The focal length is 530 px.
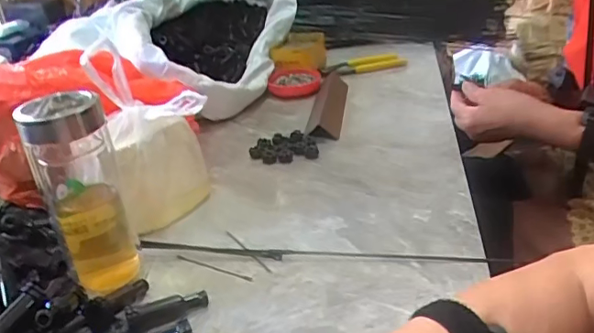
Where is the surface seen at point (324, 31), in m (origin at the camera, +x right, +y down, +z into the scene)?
(0.054, -0.270, 1.053)

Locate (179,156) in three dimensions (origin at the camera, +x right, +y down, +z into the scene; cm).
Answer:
(-12.7, -1.0, 57.1)

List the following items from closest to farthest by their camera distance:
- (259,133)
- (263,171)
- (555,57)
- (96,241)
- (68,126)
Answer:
(68,126) < (96,241) < (263,171) < (259,133) < (555,57)

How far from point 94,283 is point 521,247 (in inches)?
24.51

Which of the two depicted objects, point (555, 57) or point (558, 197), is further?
point (555, 57)

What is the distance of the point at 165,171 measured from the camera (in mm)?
560

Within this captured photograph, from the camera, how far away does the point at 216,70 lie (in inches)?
34.06

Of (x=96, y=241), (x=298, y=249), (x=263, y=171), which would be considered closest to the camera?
(x=96, y=241)

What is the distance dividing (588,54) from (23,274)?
727 mm

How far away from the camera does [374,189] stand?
58.8cm

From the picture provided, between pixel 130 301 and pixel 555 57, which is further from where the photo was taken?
pixel 555 57

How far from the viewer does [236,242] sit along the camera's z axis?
1.724 ft

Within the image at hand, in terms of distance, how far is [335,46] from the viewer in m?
1.049

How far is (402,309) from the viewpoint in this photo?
43.1cm

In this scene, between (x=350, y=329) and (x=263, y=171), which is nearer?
(x=350, y=329)

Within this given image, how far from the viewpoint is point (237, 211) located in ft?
1.915

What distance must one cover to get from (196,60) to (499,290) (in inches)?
26.13

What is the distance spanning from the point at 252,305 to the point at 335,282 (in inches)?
2.96

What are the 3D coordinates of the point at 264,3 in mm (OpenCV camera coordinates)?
(-63, -316, 1020)

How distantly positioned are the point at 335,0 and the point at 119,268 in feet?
3.080

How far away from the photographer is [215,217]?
1.867 feet

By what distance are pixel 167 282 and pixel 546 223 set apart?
0.598 m

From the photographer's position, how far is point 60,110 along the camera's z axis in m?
0.404
